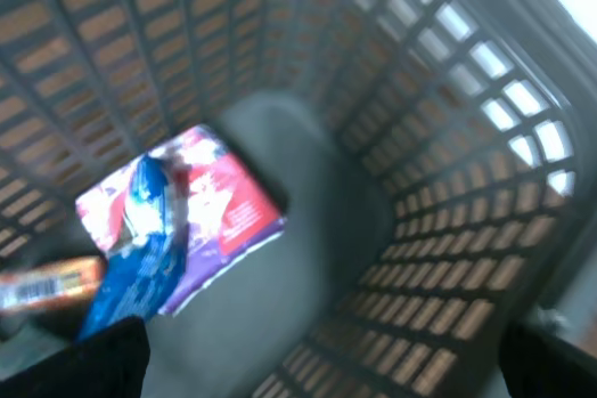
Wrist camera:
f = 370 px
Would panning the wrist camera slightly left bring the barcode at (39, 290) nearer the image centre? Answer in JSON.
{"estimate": "yes"}
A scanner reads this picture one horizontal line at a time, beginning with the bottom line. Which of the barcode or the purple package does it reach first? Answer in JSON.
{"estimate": "the barcode"}
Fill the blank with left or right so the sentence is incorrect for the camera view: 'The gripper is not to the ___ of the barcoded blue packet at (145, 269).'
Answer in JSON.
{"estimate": "right"}
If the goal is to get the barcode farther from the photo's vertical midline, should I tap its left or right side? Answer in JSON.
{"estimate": "right"}
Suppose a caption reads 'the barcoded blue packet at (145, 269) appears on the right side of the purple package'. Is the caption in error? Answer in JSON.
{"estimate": "yes"}
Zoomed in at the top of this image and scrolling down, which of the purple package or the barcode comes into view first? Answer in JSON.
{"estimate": "the purple package"}
